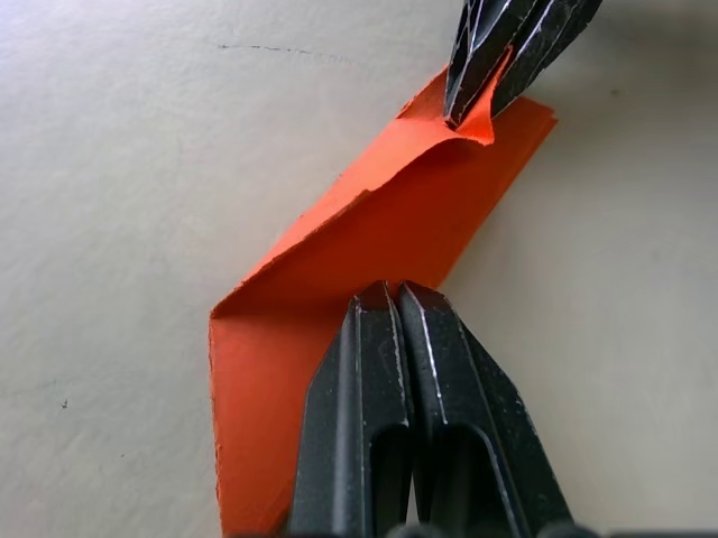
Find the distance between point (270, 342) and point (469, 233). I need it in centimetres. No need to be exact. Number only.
6
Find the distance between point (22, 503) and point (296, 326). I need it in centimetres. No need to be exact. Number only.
6
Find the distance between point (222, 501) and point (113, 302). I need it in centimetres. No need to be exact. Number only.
5
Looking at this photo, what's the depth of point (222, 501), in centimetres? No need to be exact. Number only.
8
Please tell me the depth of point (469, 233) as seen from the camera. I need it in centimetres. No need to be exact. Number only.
11
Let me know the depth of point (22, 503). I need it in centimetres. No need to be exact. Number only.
9
